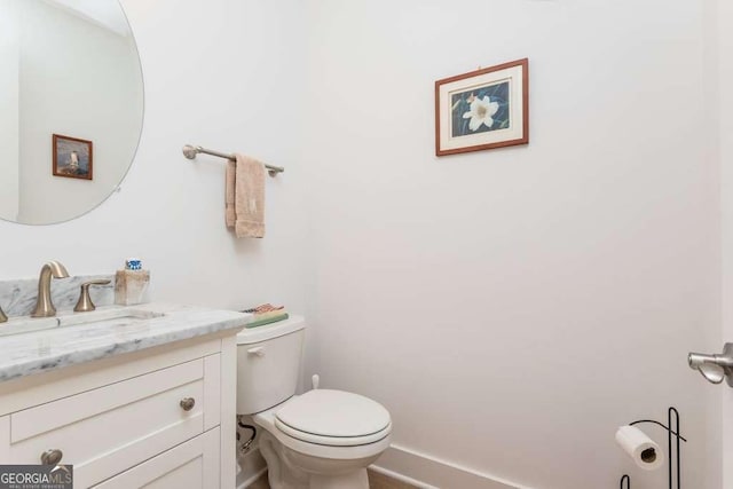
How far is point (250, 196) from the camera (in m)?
1.538
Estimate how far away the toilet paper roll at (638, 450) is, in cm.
100.4
